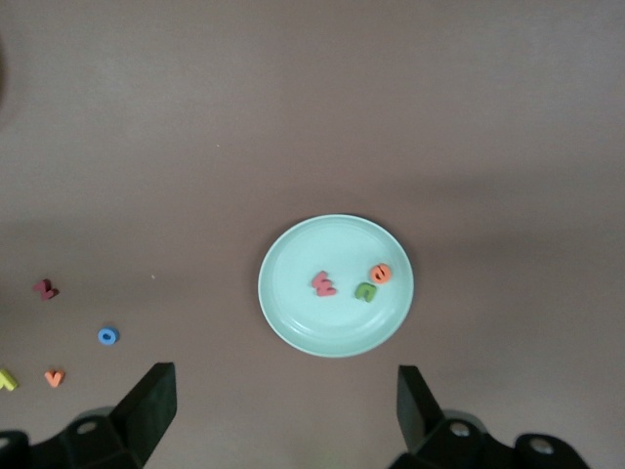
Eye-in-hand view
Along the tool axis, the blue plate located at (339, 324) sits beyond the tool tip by 35 cm.
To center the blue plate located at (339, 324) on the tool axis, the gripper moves 5 cm to the right and 10 cm down.
